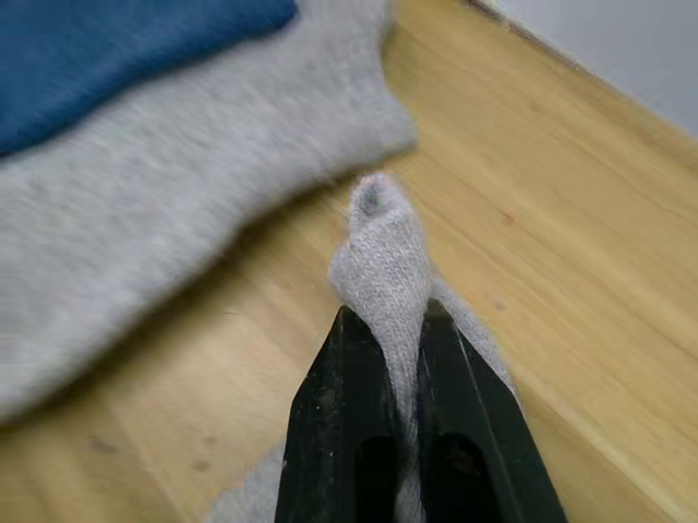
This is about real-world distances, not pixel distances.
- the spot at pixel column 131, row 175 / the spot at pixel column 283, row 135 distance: 4.8 centimeters
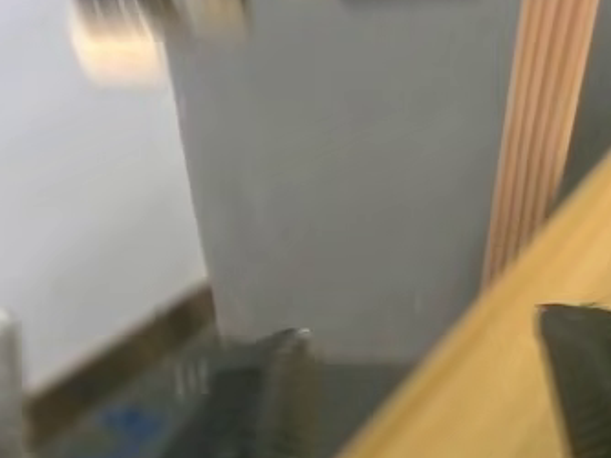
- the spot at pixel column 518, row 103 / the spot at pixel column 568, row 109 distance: 3.4 centimeters
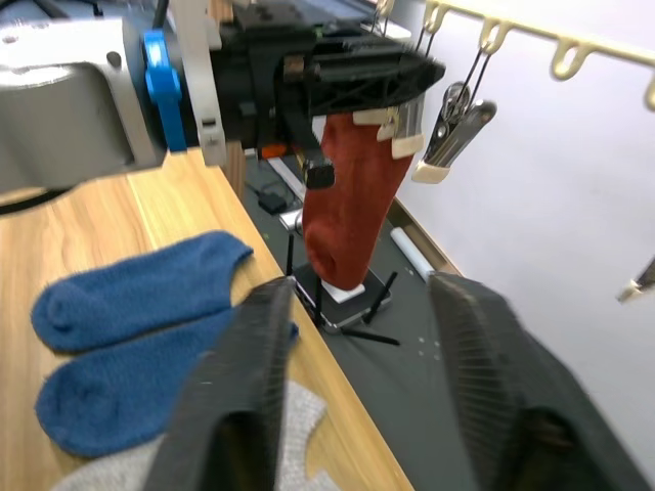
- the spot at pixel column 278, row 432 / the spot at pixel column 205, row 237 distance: 34.7 centimeters
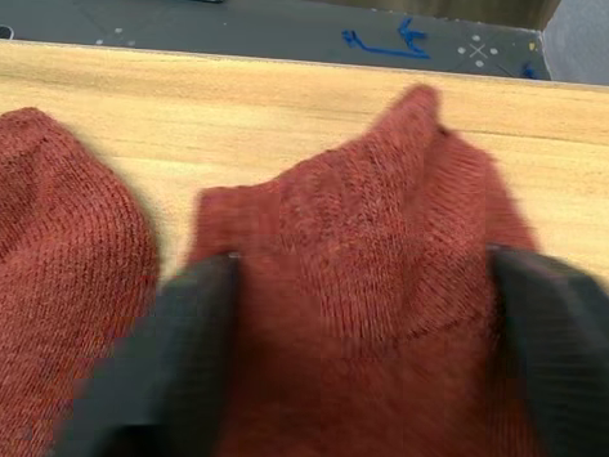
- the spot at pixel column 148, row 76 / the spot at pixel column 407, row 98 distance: 7.4 centimeters
